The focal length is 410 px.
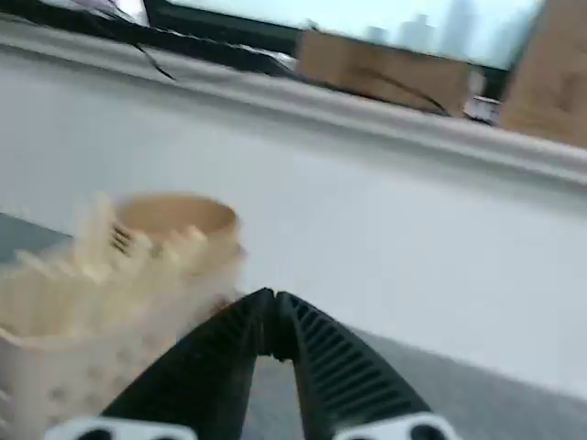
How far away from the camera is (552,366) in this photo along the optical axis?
0.45 m

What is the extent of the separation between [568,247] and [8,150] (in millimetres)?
697

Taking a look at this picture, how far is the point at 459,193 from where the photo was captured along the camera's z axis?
0.43 m

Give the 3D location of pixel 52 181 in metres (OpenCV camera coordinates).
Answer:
(-0.338, -0.053, 0.558)

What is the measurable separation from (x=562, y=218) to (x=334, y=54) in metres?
0.28

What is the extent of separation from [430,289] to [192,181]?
0.31 m

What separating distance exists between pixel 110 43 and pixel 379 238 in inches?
14.67

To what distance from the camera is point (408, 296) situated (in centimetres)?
47.5

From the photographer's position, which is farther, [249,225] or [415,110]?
[249,225]

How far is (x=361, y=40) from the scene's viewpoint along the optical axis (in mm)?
416

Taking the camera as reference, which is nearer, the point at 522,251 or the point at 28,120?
the point at 522,251

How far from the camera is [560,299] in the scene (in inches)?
17.06

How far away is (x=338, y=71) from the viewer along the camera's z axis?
1.416ft

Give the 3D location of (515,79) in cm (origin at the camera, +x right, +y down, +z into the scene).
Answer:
(22.1, -14.8, 43.5)

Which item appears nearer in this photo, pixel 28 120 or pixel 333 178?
pixel 333 178

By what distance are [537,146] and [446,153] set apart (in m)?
0.08

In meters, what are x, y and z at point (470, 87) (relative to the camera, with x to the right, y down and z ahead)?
(0.157, -0.126, 0.394)

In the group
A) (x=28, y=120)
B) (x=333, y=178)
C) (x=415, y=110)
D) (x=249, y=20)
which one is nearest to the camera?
(x=415, y=110)

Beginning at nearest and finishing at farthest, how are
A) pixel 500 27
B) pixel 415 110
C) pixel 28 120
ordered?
pixel 415 110 → pixel 28 120 → pixel 500 27

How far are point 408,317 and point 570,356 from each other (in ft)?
0.56

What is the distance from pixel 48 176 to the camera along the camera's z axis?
1.832 ft

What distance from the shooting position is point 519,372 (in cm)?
46.3

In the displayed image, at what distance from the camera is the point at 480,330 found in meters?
0.46
